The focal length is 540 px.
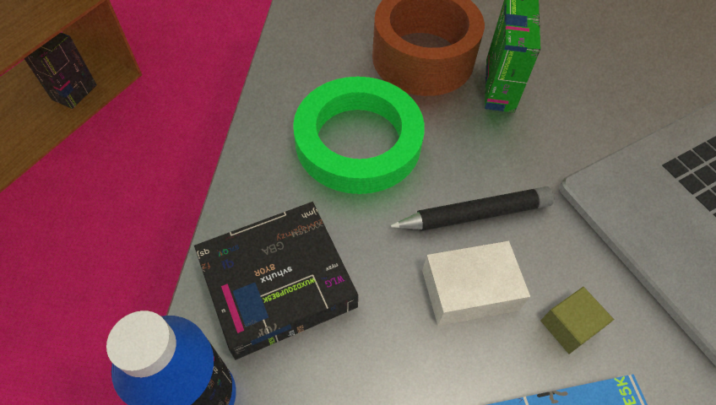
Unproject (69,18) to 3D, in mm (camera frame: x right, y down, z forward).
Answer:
(-623, -397, 1159)

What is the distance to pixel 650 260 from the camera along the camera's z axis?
0.422 m

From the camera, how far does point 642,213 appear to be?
445 millimetres

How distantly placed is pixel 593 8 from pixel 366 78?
0.958 ft

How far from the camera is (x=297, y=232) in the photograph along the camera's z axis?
1.351 feet

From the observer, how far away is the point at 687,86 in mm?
539

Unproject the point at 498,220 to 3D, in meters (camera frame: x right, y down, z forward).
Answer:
(0.118, 0.015, 0.452)

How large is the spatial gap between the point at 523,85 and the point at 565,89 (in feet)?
0.249

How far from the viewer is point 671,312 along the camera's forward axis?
1.334 feet

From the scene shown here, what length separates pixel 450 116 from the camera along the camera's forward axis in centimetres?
51.1

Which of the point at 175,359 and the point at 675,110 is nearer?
the point at 175,359

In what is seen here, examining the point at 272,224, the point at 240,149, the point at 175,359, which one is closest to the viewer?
the point at 175,359

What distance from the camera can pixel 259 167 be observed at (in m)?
0.475

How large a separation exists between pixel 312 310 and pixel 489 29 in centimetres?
37.3

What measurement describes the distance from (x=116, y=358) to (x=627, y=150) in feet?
1.434

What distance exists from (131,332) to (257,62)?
1.135ft

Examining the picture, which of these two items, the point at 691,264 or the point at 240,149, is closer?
the point at 691,264

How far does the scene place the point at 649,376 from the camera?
1.267 ft

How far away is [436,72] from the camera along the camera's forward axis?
49.8cm

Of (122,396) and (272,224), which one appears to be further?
(272,224)

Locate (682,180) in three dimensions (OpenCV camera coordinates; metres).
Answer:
(0.280, -0.019, 0.462)

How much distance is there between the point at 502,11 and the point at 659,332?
30.1cm

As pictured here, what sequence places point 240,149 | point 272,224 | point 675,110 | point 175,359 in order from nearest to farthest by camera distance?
point 175,359
point 272,224
point 240,149
point 675,110
